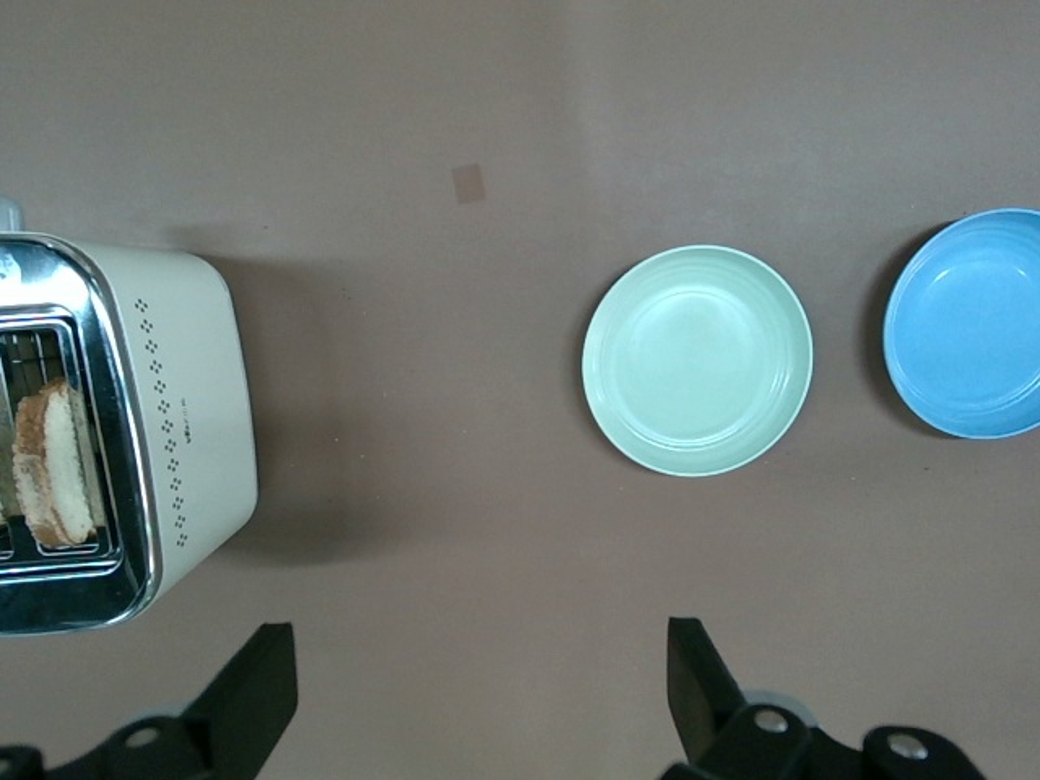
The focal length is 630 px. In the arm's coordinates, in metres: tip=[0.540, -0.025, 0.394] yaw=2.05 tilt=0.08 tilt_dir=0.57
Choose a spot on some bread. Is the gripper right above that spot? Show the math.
Bread: at (49, 463)
Spot straight below the gripper: (510, 389)
Error right in the picture ≈ -0.264 m
Error up in the picture ≈ -0.005 m
Picture right, in the arm's axes = (cos(yaw), sin(yaw)) = (cos(2.05), sin(2.05)) = (-0.461, 0.887)
Picture up, in the arm's axes = (-sin(yaw), cos(yaw)) = (-0.887, -0.461)
Move = error right × picture right + error up × picture up = -0.264 × (-0.461, 0.887) + (-0.005) × (-0.887, -0.461) = (0.126, -0.232) m
Target = tip + move = (0.540, -0.025) + (0.126, -0.232) = (0.666, -0.257) m
Length of the move = √(0.126² + (-0.232)²) = 0.264 m
Lined up (within 0.02 m)? 0.264 ≥ 0.02, so no
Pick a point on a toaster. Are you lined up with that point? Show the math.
Toaster: at (135, 325)
Spot straight below the gripper: (510, 389)
Error right in the picture ≈ -0.231 m
Error up in the picture ≈ 0.072 m
Picture right, in the arm's axes = (cos(yaw), sin(yaw)) = (cos(2.05), sin(2.05)) = (-0.461, 0.887)
Picture up, in the arm's axes = (-sin(yaw), cos(yaw)) = (-0.887, -0.461)
Move = error right × picture right + error up × picture up = -0.231 × (-0.461, 0.887) + 0.072 × (-0.887, -0.461) = (0.043, -0.238) m
Target = tip + move = (0.540, -0.025) + (0.043, -0.238) = (0.583, -0.263) m
Length of the move = √(0.043² + (-0.238)²) = 0.242 m
Lined up (within 0.02 m)? 0.242 ≥ 0.02, so no
